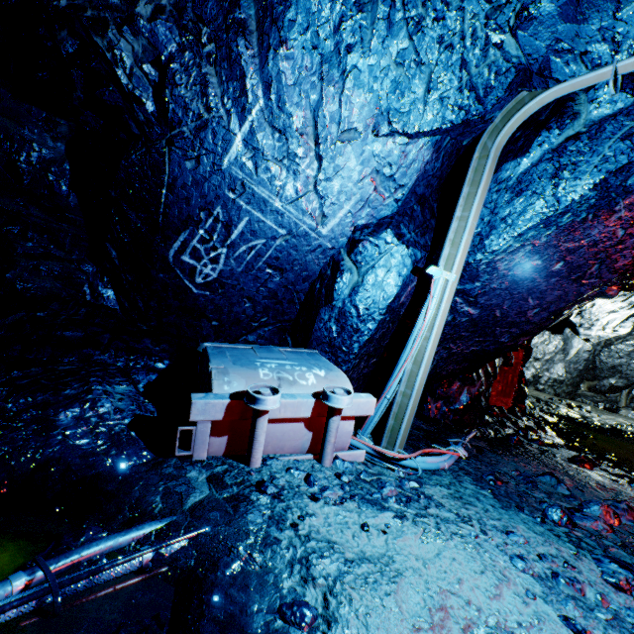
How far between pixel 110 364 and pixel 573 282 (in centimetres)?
487

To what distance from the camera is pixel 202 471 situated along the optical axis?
231 centimetres

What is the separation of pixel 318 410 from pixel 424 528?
1.12 metres

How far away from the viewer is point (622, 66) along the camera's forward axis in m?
2.39

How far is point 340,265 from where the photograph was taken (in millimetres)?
3666

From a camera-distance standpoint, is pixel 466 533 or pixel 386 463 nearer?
pixel 466 533

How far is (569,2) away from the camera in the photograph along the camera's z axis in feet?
7.28

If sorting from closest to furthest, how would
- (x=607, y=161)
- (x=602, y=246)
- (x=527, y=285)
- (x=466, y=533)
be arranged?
1. (x=466, y=533)
2. (x=607, y=161)
3. (x=602, y=246)
4. (x=527, y=285)

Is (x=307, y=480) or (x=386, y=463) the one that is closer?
(x=307, y=480)

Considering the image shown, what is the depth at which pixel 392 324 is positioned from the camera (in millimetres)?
3990

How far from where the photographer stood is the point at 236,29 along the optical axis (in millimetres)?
2375

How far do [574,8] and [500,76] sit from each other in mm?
568

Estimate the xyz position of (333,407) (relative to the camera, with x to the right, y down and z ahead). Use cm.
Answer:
(14, 76, 267)

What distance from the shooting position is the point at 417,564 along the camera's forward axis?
6.02ft

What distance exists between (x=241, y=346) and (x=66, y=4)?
2.99 m

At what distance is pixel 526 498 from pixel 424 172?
341cm

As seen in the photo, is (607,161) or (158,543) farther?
(607,161)

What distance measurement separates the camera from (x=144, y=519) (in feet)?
5.91

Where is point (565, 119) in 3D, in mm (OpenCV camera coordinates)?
(2153, -1714, 2750)

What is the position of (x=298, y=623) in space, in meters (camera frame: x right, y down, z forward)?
(-0.08, 1.31, 1.36)

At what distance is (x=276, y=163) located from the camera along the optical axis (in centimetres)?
303

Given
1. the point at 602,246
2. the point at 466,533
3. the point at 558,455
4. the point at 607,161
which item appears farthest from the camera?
the point at 558,455

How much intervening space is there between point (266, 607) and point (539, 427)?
714cm
